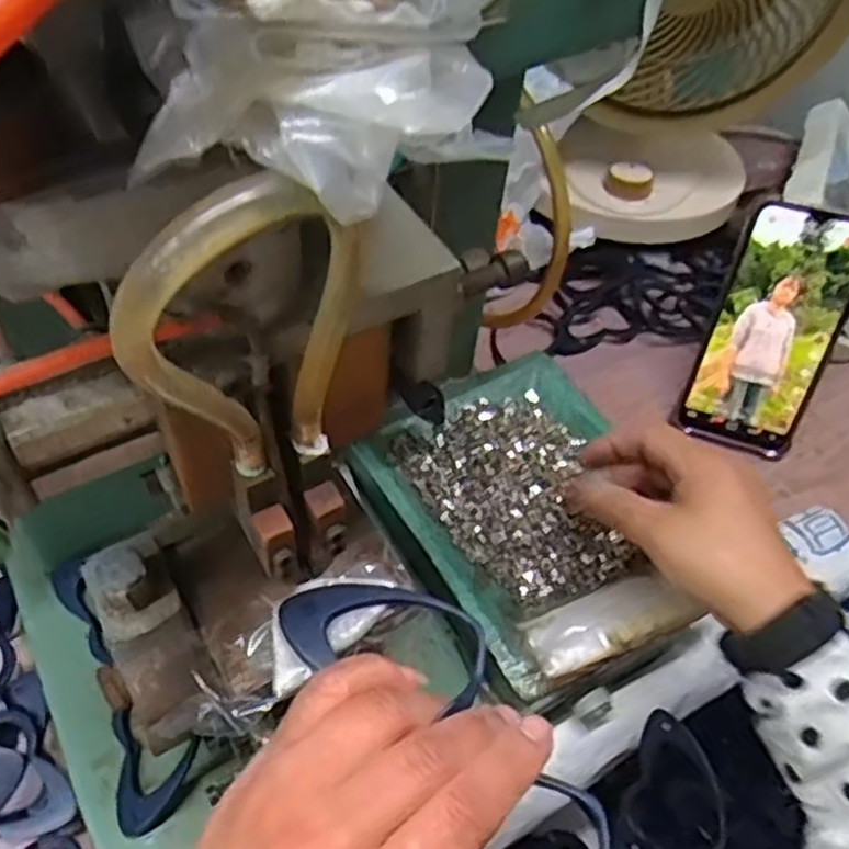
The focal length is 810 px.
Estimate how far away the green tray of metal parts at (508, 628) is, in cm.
47.2
